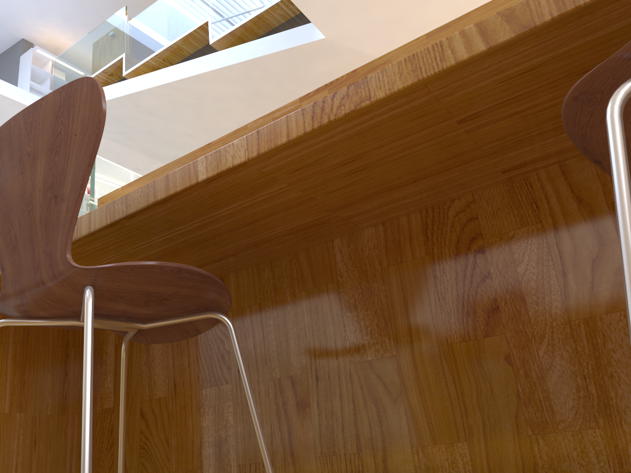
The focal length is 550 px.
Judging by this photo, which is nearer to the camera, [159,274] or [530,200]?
[159,274]

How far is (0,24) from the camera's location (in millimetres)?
9168

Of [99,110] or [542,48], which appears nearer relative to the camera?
[542,48]

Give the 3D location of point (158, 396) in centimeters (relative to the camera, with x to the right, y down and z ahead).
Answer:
(-44, 45, 154)

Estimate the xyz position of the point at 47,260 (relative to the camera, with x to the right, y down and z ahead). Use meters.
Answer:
(-0.42, 0.04, 0.85)

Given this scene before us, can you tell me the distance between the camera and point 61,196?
84 cm

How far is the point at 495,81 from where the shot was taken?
78 centimetres

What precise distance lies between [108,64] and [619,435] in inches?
294

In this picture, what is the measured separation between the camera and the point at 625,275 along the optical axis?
389mm

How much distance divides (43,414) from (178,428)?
400 millimetres

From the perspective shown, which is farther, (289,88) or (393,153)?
(289,88)

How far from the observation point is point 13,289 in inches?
35.2

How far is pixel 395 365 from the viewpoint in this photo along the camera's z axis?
1.16 meters

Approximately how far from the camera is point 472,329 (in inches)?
42.9

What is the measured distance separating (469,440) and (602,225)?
47 cm

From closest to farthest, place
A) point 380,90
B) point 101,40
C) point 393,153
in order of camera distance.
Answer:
point 380,90 < point 393,153 < point 101,40

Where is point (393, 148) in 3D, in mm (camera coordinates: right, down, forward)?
(133, -150, 933)

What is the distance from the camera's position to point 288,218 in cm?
117

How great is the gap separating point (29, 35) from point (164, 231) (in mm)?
10098

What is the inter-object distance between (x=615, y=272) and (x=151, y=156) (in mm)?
8754

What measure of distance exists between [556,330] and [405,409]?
1.12 feet

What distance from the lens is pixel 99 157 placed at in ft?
6.87

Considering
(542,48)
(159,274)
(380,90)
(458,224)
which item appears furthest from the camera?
(458,224)
